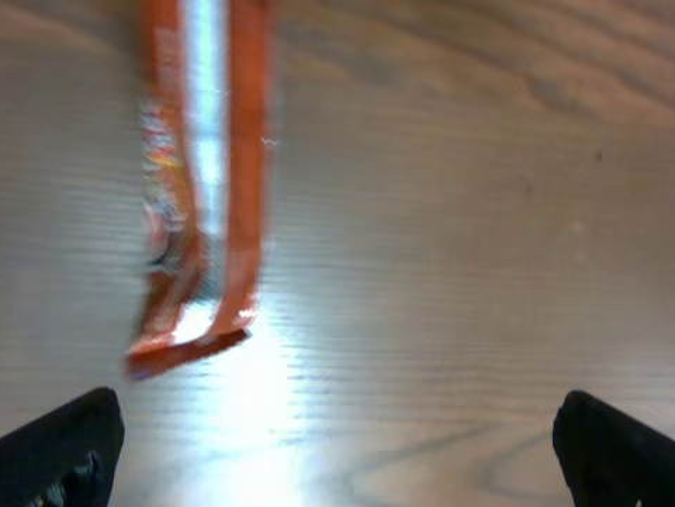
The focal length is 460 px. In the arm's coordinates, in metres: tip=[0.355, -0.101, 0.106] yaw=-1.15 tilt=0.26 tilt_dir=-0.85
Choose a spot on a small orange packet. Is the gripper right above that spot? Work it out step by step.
Small orange packet: pixel (206, 96)
Where the gripper would land: (268, 236)
Gap right in the picture ≈ -0.020 m
Gap up in the picture ≈ 0.060 m
Picture right, in the arm's axes = (cos(yaw), sin(yaw)) = (cos(-1.15), sin(-1.15)) = (0.408, -0.913)
Picture up, in the arm's axes = (-sin(yaw), cos(yaw)) = (0.913, 0.408)
Move = gap right × picture right + gap up × picture up = -0.020 × (0.408, -0.913) + 0.060 × (0.913, 0.408) = (0.047, 0.043) m
New position = tip + move = (0.355, -0.101) + (0.047, 0.043) = (0.402, -0.058) m
Length of the move = √(0.047² + 0.043²) = 0.064 m
Lined up (within 0.02 m)? 0.064 ≥ 0.02, so no
